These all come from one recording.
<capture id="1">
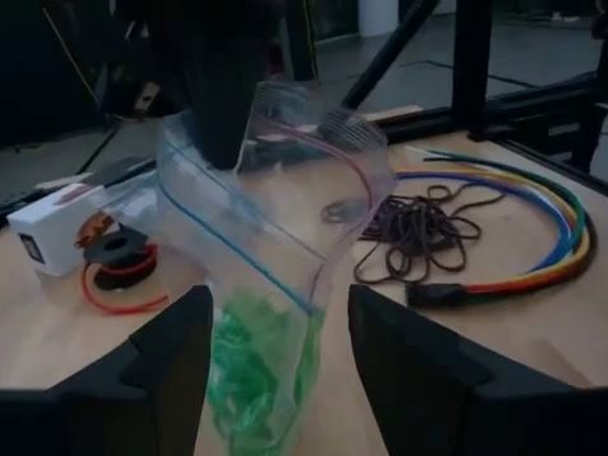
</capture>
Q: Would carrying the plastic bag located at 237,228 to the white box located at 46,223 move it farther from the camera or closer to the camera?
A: farther
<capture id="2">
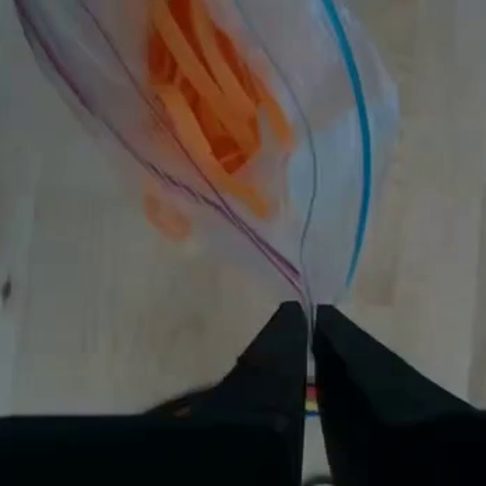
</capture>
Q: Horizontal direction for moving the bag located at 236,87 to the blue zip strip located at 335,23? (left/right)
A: right
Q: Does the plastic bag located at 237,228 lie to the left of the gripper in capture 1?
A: yes
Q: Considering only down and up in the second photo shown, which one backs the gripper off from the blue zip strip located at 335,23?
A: down
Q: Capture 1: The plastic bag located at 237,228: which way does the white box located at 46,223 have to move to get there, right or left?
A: right
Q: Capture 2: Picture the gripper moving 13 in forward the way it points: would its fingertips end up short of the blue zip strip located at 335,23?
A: no
